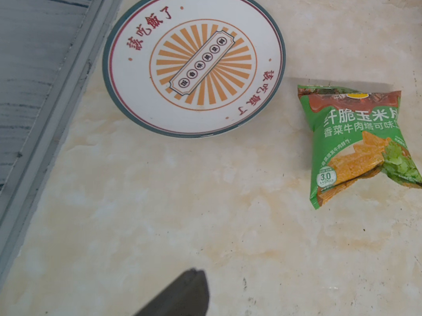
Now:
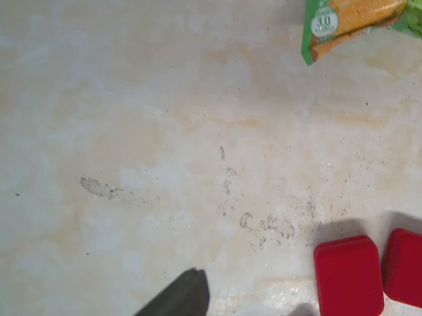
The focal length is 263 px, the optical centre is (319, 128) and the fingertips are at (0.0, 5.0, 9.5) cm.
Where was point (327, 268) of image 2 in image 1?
out of view
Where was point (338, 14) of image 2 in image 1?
[336, 171]
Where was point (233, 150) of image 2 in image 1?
[254, 281]
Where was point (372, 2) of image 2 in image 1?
[360, 162]
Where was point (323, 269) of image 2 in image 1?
out of view
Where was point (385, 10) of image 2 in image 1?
[370, 166]
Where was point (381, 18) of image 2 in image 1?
[367, 171]
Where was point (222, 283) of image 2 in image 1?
out of view
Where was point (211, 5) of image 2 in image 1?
[240, 161]
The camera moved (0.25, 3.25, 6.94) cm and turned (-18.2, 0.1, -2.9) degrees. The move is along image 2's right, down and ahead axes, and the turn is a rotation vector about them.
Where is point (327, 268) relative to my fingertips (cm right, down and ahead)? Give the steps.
In image 1: out of view, so can't triangulate
Depth by eye ≈ 20.8 cm
Right of the camera ≈ 0.6 cm
Down from the camera ≈ 10.3 cm
Offset = (right, down, depth) − fingertips = (0.6, 10.3, 20.8) − (0.0, 5.0, 9.5) = (0.6, 5.3, 11.3) cm
Would the fingertips close on that exact spot? no
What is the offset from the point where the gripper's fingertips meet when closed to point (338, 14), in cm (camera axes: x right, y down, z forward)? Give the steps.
In image 1: (336, 171)
Lens distortion: small, but non-square pixels can throw off triangulation
Depth by eye ≈ 18.9 cm
Right of the camera ≈ 1.4 cm
Down from the camera ≈ -7.7 cm
Offset = (right, down, depth) − fingertips = (1.4, -7.7, 18.9) − (0.0, 5.0, 9.5) = (1.4, -12.7, 9.4) cm
Would the fingertips close on that exact spot? no
